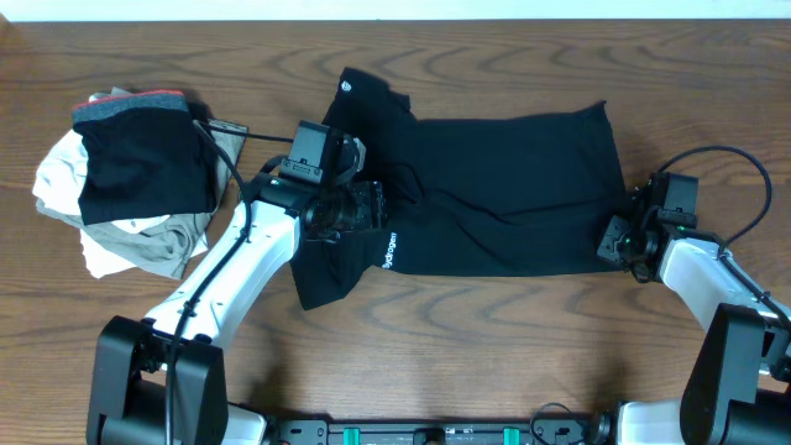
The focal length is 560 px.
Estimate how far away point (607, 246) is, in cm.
83.4
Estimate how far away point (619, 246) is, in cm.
83.2
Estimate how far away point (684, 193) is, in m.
0.71
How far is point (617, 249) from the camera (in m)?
0.83
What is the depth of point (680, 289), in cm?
60.4
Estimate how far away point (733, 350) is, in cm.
44.6
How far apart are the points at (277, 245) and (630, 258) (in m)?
0.51
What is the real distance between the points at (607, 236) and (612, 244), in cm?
1.3
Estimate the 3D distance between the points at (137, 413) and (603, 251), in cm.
65.2
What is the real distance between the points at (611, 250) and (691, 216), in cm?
14.6
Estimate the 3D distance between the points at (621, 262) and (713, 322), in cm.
36.6
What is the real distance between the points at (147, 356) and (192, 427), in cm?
7.9
